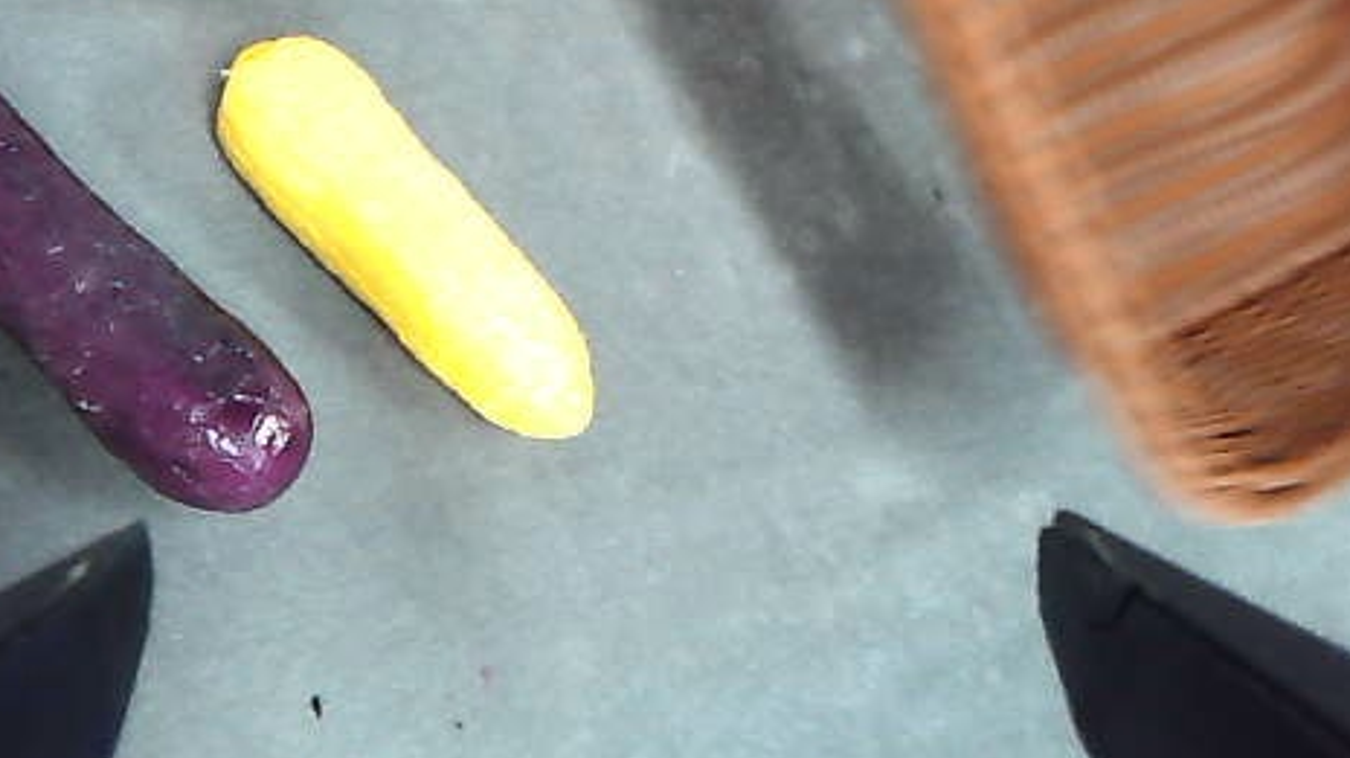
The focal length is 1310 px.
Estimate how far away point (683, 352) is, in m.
0.398
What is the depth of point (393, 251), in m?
0.340
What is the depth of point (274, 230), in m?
0.367
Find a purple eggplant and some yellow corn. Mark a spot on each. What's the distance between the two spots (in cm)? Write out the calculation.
Purple eggplant: pixel (71, 265), depth ≈ 30.6 cm
Yellow corn: pixel (407, 239), depth ≈ 33.9 cm
Gap across the image ≈ 7.3 cm
Depth gap = 33.9 − 30.6 = 3.3 cm
Distance = √(gap across the image² + depth gap²) = √(7.3² + 3.3²) = 8.0 cm
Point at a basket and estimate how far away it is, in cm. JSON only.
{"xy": [1159, 4], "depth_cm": 38.5}
